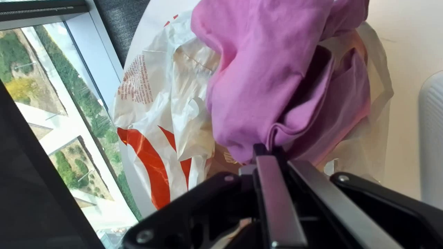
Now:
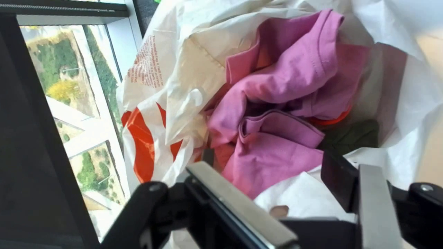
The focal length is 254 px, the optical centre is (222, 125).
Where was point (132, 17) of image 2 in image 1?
[93, 11]
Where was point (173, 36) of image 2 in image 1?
[164, 55]
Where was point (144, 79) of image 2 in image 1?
[134, 96]
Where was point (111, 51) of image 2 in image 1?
[76, 49]
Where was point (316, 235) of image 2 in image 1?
on the gripper
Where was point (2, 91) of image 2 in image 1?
out of view
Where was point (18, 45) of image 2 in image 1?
out of view
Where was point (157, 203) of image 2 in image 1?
on the gripper
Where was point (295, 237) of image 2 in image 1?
on the gripper
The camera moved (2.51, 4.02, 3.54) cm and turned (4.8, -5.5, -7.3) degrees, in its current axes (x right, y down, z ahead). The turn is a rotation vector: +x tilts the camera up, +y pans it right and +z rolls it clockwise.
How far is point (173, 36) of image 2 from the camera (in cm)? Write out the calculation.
Match in image 1: (164, 55)
Lens distortion: small
With the camera's turn undone = (164, 55) rotated by (-4.8, 5.5, 7.3) degrees = (198, 73)
Disparity in y = 73 - 36 = 37 px
Pixels from centre = 73 - 125 = -52 px
Depth = (focal length * move down - pixels from centre * move ahead) / disparity = (254 * 4.02 - (-52) * 3.54) / 37 = (1021.08 - (-184.08)) / 37 = 1205.16 / 37 = 32.6 cm
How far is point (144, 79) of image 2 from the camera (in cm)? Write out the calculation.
Match in image 1: (134, 96)
Lens distortion: small
With the camera's turn undone = (134, 96) rotated by (-4.8, 5.5, 7.3) degrees = (164, 109)
Disparity in y = 109 - 79 = 30 px
Pixels from centre = 109 - 125 = -16 px
Depth = (focal length * move down - pixels from centre * move ahead) / disparity = (254 * 4.02 - (-16) * 3.54) / 30 = (1021.08 - (-56.64)) / 30 = 1077.72 / 30 = 35.9 cm
